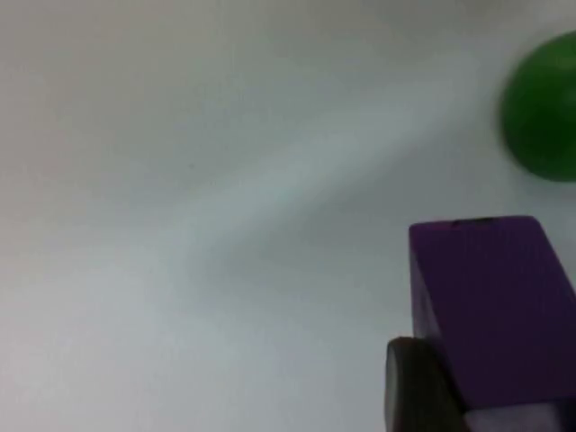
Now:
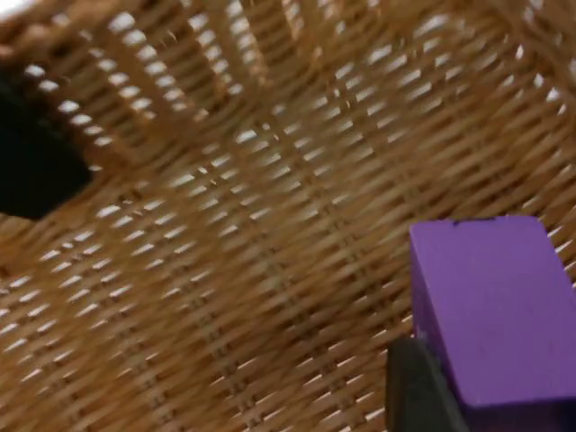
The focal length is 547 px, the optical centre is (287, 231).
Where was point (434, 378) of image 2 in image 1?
on the gripper
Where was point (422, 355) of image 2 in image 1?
on the gripper
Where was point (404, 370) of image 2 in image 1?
on the gripper
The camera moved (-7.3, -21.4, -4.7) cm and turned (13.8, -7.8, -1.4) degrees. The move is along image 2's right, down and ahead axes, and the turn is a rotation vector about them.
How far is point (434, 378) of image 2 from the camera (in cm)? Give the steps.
Match in image 1: it moves with the camera, so can't triangulate
Estimated depth: about 9.7 cm
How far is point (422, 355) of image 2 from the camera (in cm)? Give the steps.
Match in image 1: it moves with the camera, so can't triangulate
Estimated depth: about 10.7 cm
